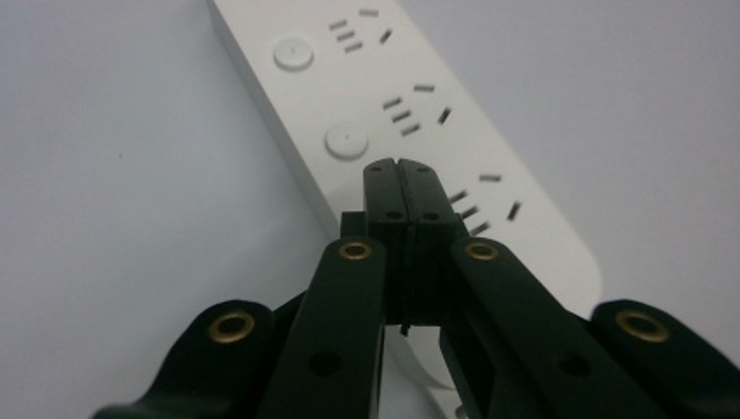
**Question:** Please estimate how far the power strip seen at <411, 131> lies from the spot at <412, 114>.
**Answer:** 8 mm

**Question:** Measured from the camera, is the spot at <646, 196> farther than the power strip seen at <411, 131>? (yes/no)
**Answer:** Yes

**Question:** How much distance separates the camera from the spot at <421, 215>?
**Answer:** 83 mm

**Question:** What distance separates the spot at <407, 262> from the camera?
**Answer:** 83 mm

